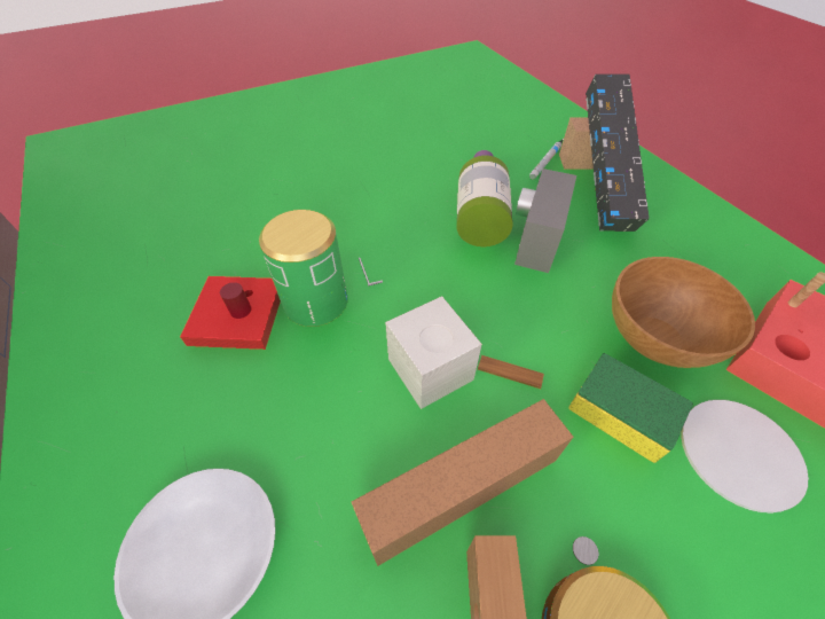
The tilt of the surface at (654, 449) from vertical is 1°.
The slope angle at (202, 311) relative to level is 0°.
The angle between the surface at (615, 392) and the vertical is 90°.
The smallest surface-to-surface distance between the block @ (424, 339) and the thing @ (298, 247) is 8cm.
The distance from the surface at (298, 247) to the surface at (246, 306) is 11cm.
